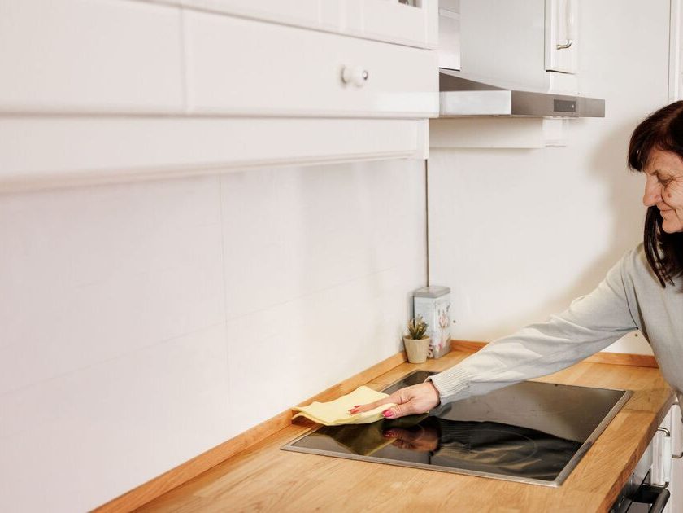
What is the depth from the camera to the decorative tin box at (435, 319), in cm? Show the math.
Edge pixels: (430, 285), (432, 358)
True size parallel to the image plane ≈ 19.6 cm
Size in the image = √((432 − 430)² + (358 − 285)²) = 73 px
Focal length ≈ 900 px
Depth = focal length × true size ÷ size in the image = 900 × 19.6 ÷ 73 = 241.6 cm
